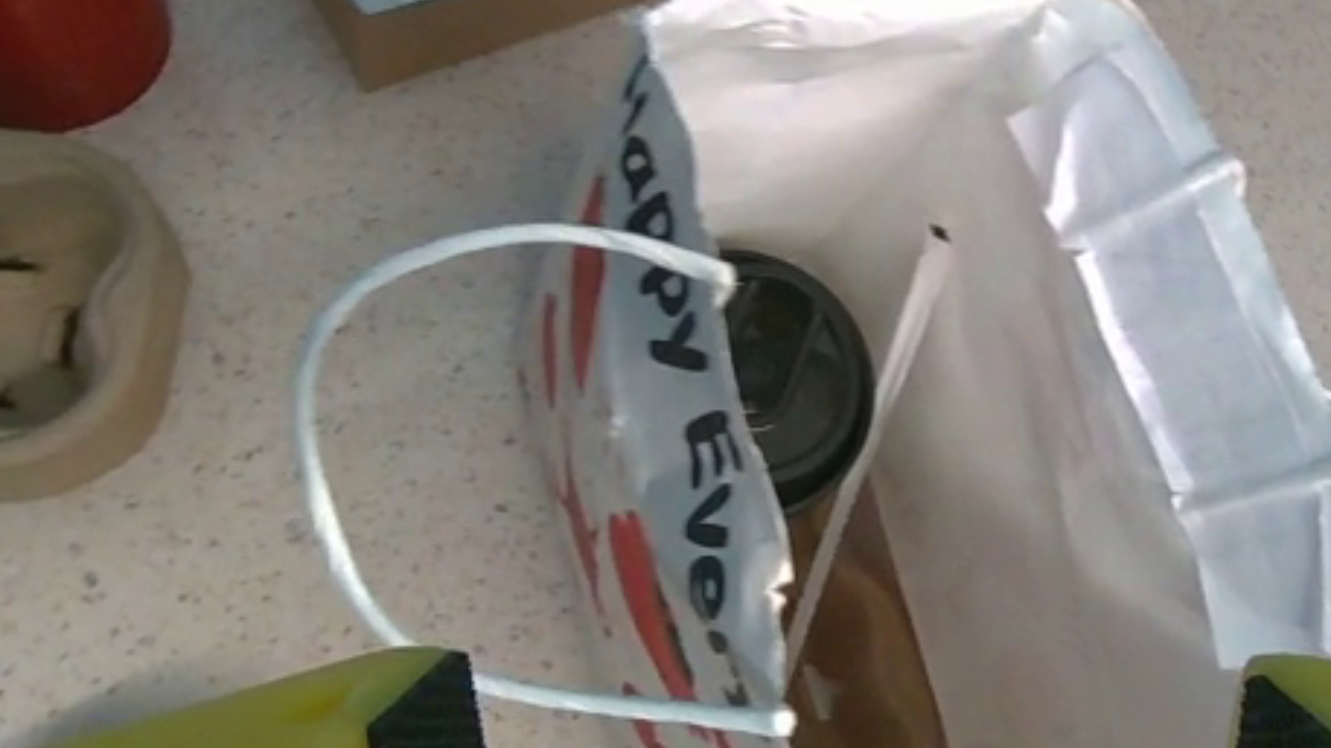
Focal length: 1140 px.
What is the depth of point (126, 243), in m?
0.344
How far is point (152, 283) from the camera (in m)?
0.345
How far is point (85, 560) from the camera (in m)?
0.383
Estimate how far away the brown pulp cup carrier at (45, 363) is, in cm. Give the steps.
True span ≈ 10.8 cm
Edge pixels: (45, 138), (45, 493)
Apparent span = 493 − 138 = 355 px
Depth = focal length × true span / apparent span = 1140 × 10.8 / 355 = 34.7 cm
